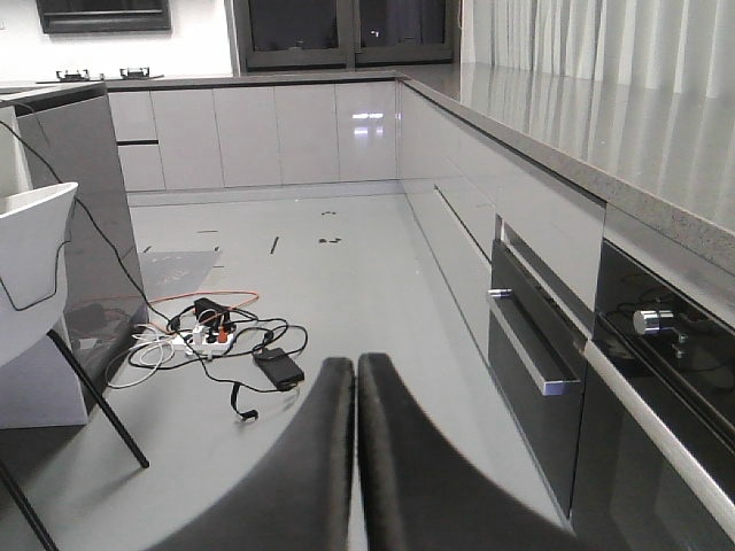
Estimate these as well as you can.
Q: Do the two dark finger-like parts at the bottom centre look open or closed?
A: They look closed, with only a very thin gap between them.
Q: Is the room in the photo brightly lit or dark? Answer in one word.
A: Bright
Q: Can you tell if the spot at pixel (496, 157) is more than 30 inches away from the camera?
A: Yes.
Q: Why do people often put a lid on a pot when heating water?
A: A lid keeps the heat in, so the water boils faster.
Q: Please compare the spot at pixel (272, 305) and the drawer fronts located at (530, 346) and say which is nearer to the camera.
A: drawer fronts located at (530, 346)
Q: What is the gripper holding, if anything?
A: nothing
